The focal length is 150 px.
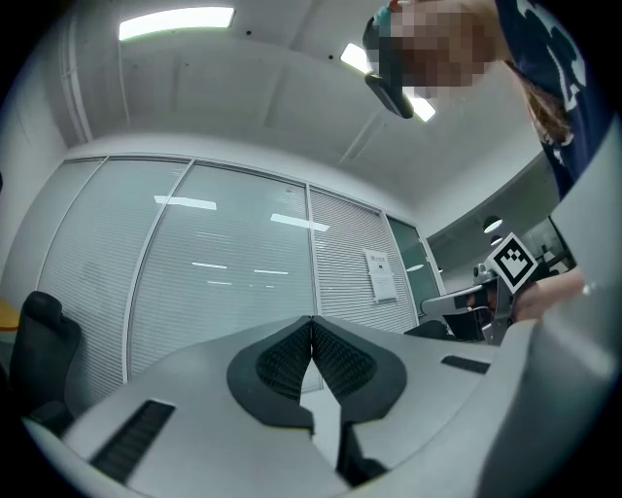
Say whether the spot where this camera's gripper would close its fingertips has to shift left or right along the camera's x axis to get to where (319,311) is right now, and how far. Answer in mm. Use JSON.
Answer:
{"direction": "right", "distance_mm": 44}

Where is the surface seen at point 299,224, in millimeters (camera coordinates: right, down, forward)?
(-88, -187, 1140)

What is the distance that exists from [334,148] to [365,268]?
2023 millimetres

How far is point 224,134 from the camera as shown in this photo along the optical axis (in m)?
1.256

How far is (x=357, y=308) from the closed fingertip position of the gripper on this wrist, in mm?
1047

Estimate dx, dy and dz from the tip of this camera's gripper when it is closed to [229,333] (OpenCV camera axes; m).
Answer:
(-0.423, 0.383, 0.525)

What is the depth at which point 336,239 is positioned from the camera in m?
1.236

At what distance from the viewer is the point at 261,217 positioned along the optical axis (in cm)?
101.9

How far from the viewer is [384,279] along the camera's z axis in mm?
1253

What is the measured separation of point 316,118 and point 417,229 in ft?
7.664

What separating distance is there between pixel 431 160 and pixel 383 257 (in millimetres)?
2376

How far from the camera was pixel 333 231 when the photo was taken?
4.134 ft

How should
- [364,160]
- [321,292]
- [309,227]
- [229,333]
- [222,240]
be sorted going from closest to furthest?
[229,333] < [222,240] < [321,292] < [309,227] < [364,160]

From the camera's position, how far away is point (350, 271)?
1.143 m

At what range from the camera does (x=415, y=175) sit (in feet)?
7.686

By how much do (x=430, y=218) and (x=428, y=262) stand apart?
2.637 ft

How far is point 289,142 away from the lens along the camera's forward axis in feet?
5.503

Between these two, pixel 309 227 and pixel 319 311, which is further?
pixel 309 227

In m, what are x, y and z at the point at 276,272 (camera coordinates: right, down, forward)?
(-0.215, 0.155, 0.893)

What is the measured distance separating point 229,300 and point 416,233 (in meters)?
2.605

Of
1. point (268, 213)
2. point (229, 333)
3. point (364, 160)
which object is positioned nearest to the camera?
point (229, 333)

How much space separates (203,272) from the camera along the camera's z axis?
2.297ft

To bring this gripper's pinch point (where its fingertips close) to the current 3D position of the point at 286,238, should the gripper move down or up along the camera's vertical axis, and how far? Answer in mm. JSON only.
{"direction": "up", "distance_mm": 118}

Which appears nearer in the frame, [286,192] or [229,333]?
[229,333]

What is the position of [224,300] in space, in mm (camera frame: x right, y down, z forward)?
(-459, 279, 696)

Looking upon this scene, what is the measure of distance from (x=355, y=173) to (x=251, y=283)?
2071mm

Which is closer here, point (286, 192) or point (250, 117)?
point (286, 192)
